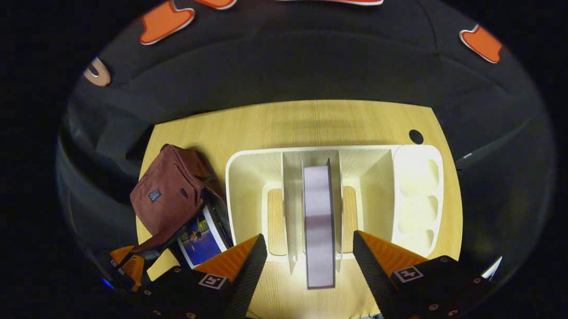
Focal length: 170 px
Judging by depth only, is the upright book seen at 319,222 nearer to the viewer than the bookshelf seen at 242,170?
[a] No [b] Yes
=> [b] Yes
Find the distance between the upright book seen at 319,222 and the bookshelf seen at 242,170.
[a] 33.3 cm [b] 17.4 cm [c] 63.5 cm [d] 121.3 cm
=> [b] 17.4 cm
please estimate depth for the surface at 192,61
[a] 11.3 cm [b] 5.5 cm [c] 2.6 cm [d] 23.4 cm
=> [d] 23.4 cm
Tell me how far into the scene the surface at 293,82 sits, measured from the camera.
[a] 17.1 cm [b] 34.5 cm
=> [b] 34.5 cm
